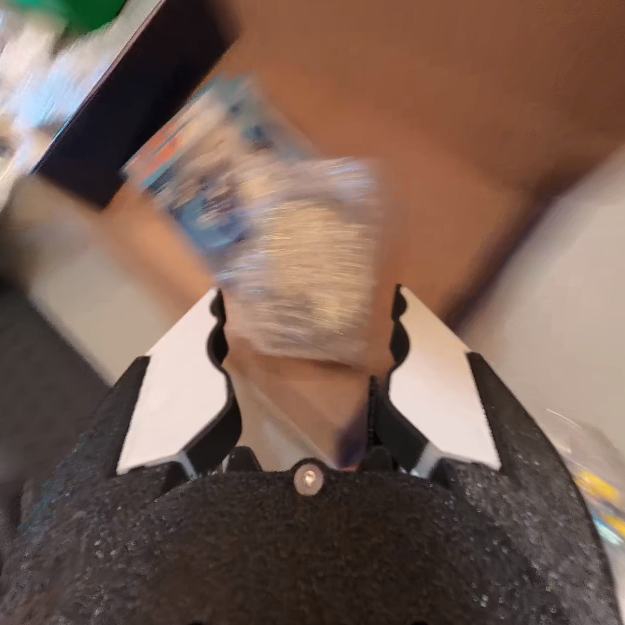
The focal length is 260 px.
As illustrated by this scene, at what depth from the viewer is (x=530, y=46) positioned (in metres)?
0.200

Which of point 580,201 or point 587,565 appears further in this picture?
point 580,201

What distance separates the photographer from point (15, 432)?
227mm

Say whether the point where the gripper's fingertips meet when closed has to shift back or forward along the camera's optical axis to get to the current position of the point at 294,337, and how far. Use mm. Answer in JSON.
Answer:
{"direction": "forward", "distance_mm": 22}

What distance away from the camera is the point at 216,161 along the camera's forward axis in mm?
234

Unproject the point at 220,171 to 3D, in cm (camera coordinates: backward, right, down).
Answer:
(-23.0, -8.1, -12.4)

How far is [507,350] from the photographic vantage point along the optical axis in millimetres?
181

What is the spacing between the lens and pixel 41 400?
0.227 m

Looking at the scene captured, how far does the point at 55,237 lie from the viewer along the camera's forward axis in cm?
26.9

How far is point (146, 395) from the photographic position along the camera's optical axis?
73 millimetres

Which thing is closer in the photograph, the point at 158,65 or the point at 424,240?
the point at 424,240

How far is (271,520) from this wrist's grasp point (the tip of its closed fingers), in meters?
0.118

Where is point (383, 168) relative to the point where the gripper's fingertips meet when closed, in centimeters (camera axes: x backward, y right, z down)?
(-6.0, 5.9, -10.1)

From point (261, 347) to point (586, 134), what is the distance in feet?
0.914

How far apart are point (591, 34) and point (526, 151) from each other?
0.099 m

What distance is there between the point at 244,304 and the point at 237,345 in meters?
0.039

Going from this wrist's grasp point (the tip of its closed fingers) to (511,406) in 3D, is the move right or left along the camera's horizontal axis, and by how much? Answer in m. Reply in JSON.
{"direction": "right", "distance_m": 0.054}

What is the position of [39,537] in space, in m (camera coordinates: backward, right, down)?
(-0.047, -0.049, 0.041)

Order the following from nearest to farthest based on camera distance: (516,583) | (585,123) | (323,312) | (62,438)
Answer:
(516,583), (323,312), (585,123), (62,438)

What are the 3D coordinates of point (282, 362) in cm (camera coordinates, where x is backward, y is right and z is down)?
(-21.1, -2.4, 4.0)

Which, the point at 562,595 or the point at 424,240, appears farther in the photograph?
the point at 424,240

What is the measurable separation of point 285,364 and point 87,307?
205 mm

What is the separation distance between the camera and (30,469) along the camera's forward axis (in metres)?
0.220

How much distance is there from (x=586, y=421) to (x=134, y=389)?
248mm

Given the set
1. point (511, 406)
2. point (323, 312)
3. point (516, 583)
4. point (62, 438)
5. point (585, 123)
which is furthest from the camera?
point (62, 438)

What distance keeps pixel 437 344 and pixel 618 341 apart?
0.172 metres

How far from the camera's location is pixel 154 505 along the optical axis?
48 millimetres
